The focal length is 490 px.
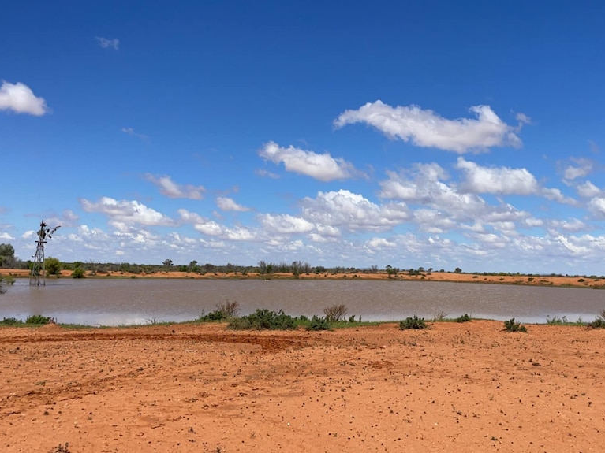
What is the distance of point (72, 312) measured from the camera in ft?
92.0

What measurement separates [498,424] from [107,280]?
70.2 m

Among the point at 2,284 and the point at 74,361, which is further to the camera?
the point at 2,284

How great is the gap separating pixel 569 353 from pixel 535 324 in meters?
9.44

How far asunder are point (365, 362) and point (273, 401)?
3.51 m

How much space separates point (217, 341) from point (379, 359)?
210 inches

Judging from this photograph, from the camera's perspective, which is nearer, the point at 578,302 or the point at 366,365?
the point at 366,365

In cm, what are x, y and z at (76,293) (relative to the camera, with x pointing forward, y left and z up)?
(4086, 1883, -560)

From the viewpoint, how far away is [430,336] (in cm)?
1566

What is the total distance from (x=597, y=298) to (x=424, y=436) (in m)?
48.7

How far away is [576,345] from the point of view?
13.5 meters

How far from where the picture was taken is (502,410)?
24.9 feet

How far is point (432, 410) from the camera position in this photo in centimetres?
754

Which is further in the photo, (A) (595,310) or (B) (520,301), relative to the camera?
(B) (520,301)

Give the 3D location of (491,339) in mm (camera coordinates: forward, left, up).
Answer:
(14714, -5737, -3462)

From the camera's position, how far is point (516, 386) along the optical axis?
8870mm

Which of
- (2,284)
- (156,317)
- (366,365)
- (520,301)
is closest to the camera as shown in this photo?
(366,365)

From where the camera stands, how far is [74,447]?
610 centimetres

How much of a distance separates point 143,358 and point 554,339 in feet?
39.5

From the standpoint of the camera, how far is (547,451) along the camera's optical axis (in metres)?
6.17

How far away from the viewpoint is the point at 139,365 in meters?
10.6

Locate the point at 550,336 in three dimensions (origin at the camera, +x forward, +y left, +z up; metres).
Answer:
(15.81, -8.14, -3.60)

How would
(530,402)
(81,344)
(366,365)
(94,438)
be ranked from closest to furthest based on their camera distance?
(94,438) → (530,402) → (366,365) → (81,344)
